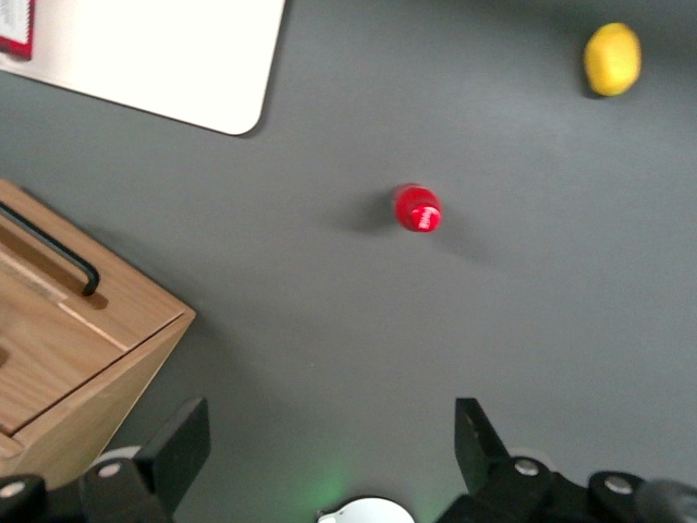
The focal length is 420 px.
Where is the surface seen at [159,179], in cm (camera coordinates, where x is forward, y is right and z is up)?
(59.2, -27.5, 11.7)

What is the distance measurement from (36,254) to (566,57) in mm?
702

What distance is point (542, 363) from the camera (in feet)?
2.082

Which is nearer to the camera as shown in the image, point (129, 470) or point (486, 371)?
point (129, 470)

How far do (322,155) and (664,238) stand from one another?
49.4cm

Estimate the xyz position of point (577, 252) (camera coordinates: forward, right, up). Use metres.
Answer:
(0.594, 0.319, 0.014)

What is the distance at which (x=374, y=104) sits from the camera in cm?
55.8

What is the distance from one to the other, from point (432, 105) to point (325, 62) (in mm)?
153

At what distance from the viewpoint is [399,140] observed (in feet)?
1.864

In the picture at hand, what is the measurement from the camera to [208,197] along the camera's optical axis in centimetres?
59.5

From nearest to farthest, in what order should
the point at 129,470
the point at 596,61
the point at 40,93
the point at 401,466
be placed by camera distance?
the point at 129,470 → the point at 596,61 → the point at 40,93 → the point at 401,466

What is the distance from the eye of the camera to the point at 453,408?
65.7 cm

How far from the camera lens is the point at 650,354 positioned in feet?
2.051

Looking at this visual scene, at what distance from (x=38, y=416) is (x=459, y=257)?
504mm

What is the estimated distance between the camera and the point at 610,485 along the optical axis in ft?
0.289

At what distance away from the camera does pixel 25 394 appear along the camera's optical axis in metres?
0.348

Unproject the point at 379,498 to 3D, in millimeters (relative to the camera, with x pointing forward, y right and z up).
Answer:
(694, 43, -395)

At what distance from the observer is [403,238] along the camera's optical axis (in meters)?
0.598

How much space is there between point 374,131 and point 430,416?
0.442 meters

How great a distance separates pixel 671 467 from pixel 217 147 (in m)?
0.858

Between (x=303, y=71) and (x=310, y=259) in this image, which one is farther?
(x=310, y=259)

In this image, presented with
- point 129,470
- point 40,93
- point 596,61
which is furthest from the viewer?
point 40,93
